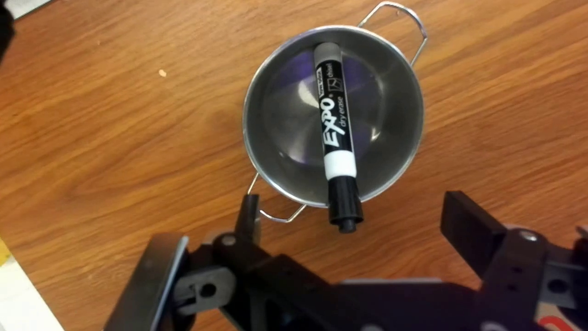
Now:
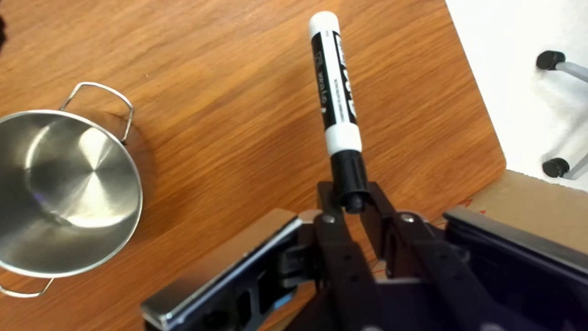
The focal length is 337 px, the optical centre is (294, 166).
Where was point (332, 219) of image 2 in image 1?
on the gripper
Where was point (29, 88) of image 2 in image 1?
[281, 15]
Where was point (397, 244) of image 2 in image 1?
on the gripper
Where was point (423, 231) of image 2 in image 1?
on the gripper
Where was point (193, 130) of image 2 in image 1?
[431, 80]
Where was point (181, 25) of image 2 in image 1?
out of view
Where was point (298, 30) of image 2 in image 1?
out of view
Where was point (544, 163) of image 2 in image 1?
out of view
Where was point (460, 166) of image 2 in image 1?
out of view
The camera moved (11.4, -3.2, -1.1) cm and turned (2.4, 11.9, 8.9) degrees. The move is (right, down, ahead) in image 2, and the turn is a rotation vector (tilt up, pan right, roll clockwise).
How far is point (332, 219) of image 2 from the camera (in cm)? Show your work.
Same point in image 1: it moves with the camera, so can't triangulate
Estimated depth ≈ 12.4 cm
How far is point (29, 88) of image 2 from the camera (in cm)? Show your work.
Same point in image 1: (281, 15)
Lens distortion: small
With the camera's turn undone = (281, 15) rotated by (-2.4, -11.9, -8.9) degrees = (187, 36)
Shift in x = 187 − 29 = 158 px
Pixels from centre = 187 − 294 = -107 px
Depth = (focal length × move right − pixels from centre × move ahead) / shift = (337 × 11.4 − (-107) × (-1.1)) / 158 = (3841.8 − 117.7) / 158 = 3724.1 / 158 = 23.6 cm
